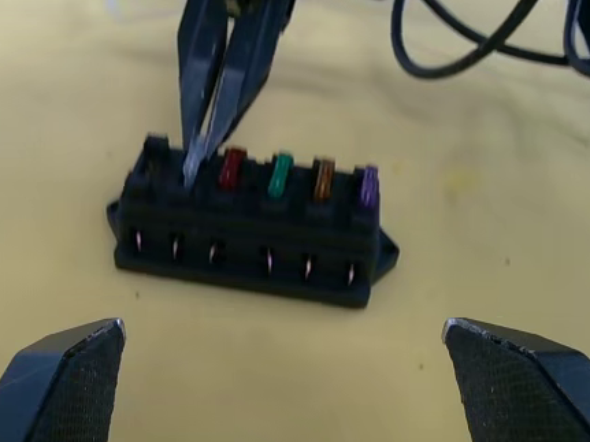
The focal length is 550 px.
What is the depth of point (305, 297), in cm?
20.1
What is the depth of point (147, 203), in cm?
19.2
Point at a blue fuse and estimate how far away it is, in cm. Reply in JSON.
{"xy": [368, 192], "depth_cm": 19.4}
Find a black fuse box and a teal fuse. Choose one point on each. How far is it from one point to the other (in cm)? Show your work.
Black fuse box: pixel (296, 247), depth ≈ 19.4 cm
Teal fuse: pixel (284, 159), depth ≈ 19.7 cm
Difference in the image plane ≈ 3.2 cm
Depth difference = 19.7 − 19.4 = 0.3 cm
Straight-line distance = √(difference in the image plane² + depth difference²) = √(3.2² + 0.3²) = 3.2 cm
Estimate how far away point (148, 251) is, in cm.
20.4
